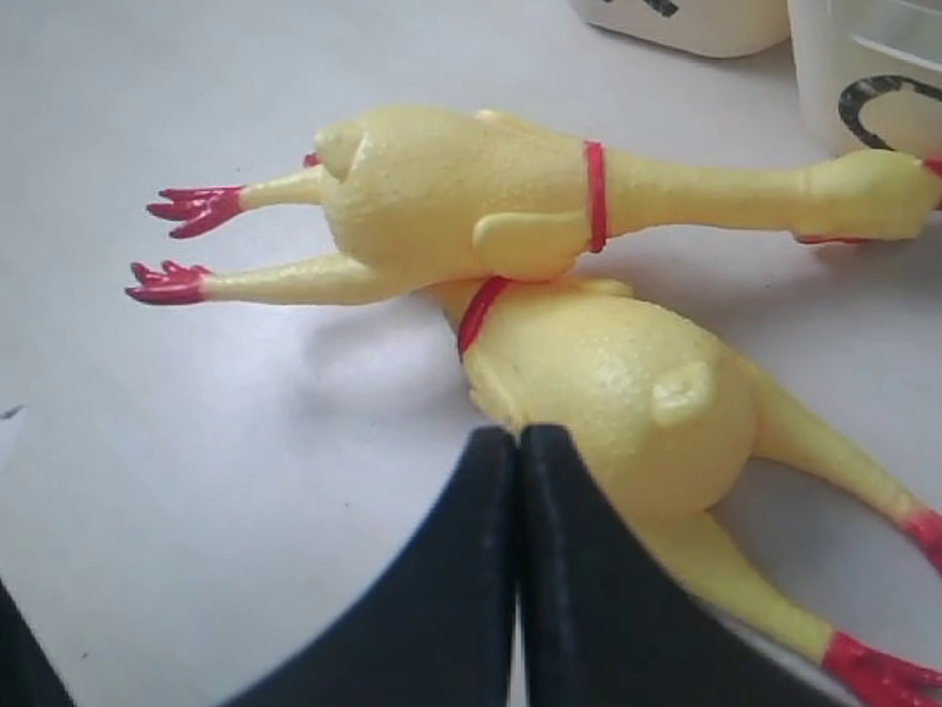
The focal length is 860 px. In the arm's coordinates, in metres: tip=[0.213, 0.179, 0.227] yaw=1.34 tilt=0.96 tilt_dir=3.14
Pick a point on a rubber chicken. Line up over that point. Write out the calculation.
Rubber chicken: pixel (667, 413)
Where the gripper would land: (705, 696)
Gap right in the image ≈ 0.004 m
Gap up in the image ≈ 0.079 m
Image right, in the arm's axes = (cos(yaw), sin(yaw)) = (cos(1.34), sin(1.34)) = (0.229, 0.973)
Image up, in the arm's axes = (-sin(yaw), cos(yaw)) = (-0.973, 0.229)
Move = gap right · image right + gap up · image up = 0.004 · (0.229, 0.973) + 0.079 · (-0.973, 0.229) = (-0.076, 0.022) m
New position = tip + move = (0.213, 0.179) + (-0.076, 0.022) = (0.137, 0.201) m
Length of the move = √((-0.076)² + 0.022²) = 0.079 m
Lined up before the move (within 0.02 m)? 0.079 ≥ 0.02, so no
